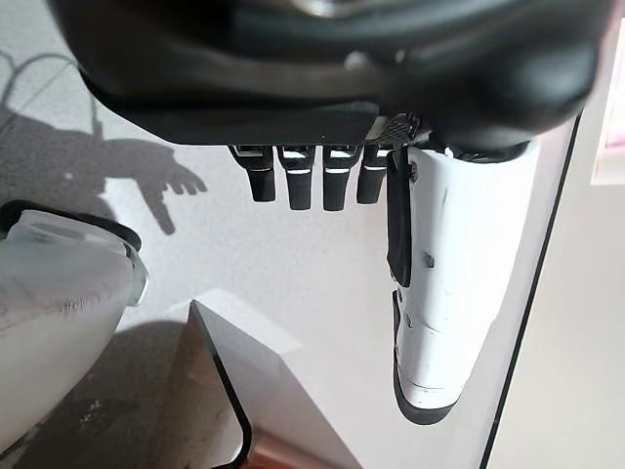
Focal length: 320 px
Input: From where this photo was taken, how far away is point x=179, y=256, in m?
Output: Around 0.619 m
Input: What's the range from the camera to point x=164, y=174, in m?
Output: Around 0.590 m
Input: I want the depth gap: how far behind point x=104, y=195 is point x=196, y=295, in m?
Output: Around 0.113 m
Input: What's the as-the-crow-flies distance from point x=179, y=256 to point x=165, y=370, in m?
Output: Around 0.222 m
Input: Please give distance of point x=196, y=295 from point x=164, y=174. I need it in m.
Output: Around 0.246 m
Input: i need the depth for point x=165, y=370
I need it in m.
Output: Around 0.617 m
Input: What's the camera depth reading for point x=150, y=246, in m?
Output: Around 0.585 m
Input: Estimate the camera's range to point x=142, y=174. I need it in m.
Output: Around 0.567 m
